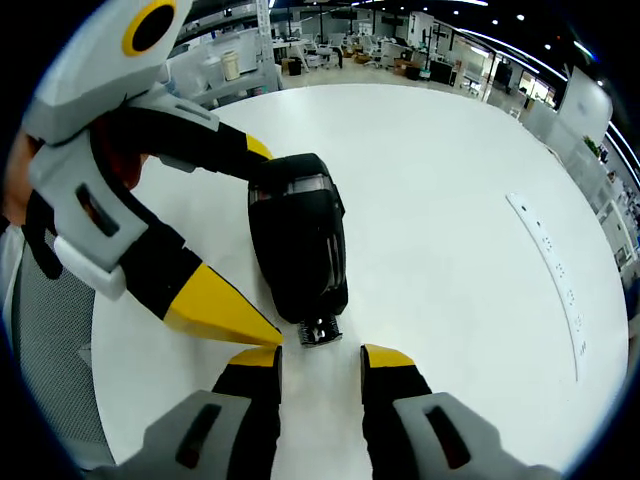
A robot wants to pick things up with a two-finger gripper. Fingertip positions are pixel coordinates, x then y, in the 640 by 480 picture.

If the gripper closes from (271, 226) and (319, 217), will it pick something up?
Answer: No

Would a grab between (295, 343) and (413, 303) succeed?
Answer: No

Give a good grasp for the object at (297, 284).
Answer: [[238, 264], [363, 238]]

